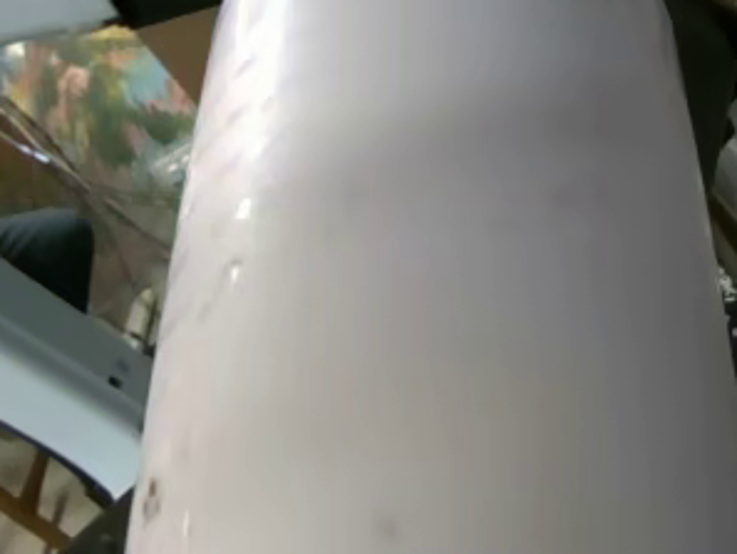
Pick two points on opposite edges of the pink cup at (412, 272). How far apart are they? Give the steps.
Physical size ≈ 6.0 cm
Edge pixels: (169, 272), (715, 272)
Apparent size = 715 − 169 = 546 px
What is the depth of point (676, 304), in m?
0.080
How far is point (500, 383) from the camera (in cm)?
6.7
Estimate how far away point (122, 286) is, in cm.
275.2
